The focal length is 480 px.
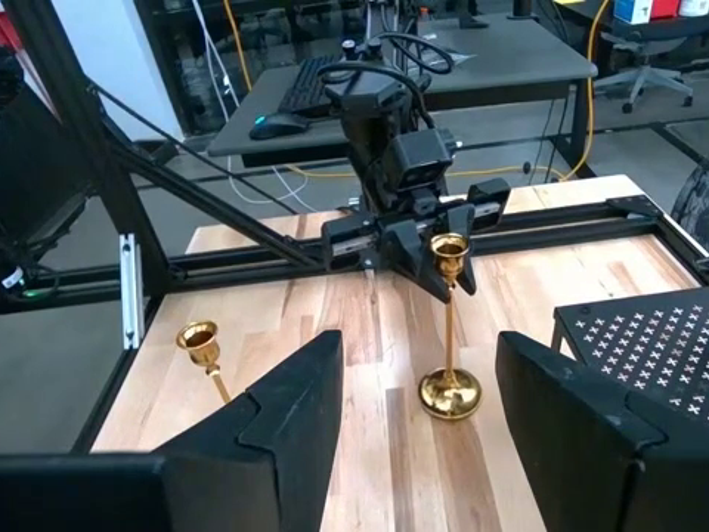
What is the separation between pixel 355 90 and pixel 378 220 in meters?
0.111

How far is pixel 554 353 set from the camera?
0.089 meters

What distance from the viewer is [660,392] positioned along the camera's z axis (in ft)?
1.018

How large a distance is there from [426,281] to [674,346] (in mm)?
193

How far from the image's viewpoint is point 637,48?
3.197 metres

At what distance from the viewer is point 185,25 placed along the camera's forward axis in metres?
3.233

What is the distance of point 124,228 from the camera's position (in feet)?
2.149

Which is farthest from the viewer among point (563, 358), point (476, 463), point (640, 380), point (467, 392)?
point (467, 392)

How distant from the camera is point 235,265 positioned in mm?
737

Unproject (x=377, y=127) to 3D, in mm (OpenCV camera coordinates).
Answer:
(21, -124, 427)

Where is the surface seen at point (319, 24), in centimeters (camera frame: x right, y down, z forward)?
(-23.4, -166.0, 328.3)

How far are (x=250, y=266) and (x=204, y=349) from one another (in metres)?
0.352

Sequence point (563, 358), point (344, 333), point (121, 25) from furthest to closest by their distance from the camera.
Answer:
point (121, 25) > point (344, 333) > point (563, 358)

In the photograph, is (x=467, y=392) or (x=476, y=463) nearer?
(x=476, y=463)

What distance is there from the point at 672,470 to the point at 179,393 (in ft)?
1.888

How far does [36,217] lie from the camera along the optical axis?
282.7 cm

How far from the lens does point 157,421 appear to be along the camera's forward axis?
1.750 feet

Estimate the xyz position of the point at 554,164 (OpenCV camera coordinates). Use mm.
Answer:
(1128, -570, 2613)

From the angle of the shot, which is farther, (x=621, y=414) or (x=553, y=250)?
(x=553, y=250)

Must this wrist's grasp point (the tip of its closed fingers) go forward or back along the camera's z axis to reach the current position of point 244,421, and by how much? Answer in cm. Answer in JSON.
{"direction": "back", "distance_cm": 4.3}

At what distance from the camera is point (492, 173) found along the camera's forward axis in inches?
103.19

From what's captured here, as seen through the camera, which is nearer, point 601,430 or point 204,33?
point 601,430

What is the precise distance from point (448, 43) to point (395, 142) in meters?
0.886

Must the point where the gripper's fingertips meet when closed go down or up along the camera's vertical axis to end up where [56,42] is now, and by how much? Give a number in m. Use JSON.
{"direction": "up", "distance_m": 0.258}

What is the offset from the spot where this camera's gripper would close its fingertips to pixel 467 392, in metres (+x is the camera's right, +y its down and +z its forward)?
(0.102, 0.114, 0.384)

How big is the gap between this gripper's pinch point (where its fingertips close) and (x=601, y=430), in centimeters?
4.8

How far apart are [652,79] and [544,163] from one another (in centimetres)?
132.1
